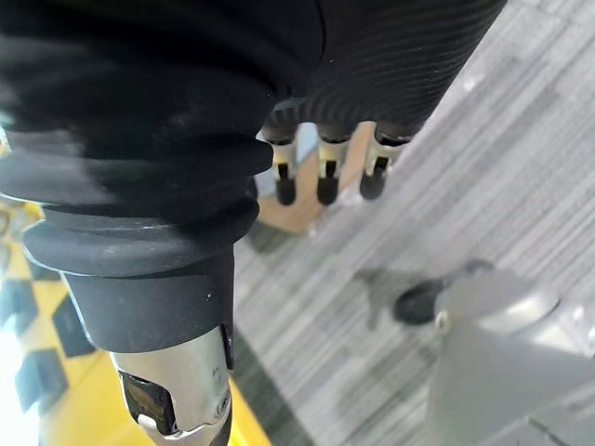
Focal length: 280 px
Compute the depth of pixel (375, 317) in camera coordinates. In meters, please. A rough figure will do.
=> Looks like 0.57 meters.
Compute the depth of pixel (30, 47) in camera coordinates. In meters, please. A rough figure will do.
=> Looks like 0.04 meters.
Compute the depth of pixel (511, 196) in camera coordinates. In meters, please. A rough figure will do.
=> Looks like 0.51 meters.
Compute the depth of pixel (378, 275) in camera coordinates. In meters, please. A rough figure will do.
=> Looks like 0.57 meters.
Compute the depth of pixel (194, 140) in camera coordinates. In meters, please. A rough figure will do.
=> Looks like 0.05 meters.
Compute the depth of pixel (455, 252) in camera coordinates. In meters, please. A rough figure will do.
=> Looks like 0.53 meters.
